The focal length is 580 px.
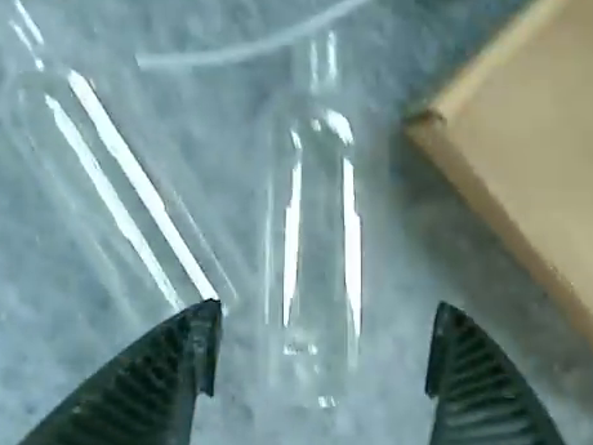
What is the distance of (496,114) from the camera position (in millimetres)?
205

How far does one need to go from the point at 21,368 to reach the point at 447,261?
0.513 feet

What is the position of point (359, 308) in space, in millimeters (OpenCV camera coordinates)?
(22, 31, 211)

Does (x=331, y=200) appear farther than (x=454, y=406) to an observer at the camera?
Yes

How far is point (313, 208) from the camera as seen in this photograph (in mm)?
206

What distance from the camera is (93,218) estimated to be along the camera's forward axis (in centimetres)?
20.1

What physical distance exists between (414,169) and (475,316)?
58 mm

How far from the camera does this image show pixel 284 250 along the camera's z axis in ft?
0.679

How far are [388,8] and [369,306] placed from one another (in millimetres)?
104

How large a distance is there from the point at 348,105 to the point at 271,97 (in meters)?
0.027

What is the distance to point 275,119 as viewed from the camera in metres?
0.202

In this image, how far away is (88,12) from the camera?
0.638 feet

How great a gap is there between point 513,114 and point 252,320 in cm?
11.7

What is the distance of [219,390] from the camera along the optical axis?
21.1 cm

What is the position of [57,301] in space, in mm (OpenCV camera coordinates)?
(-84, 28, 203)

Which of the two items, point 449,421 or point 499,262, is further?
point 499,262

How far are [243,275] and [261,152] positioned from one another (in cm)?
4.4

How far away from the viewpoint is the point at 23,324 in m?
0.203

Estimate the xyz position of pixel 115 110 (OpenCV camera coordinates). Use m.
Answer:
(-0.062, -0.039, 0.198)

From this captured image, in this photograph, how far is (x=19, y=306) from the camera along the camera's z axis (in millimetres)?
202

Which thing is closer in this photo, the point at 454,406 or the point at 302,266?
the point at 454,406
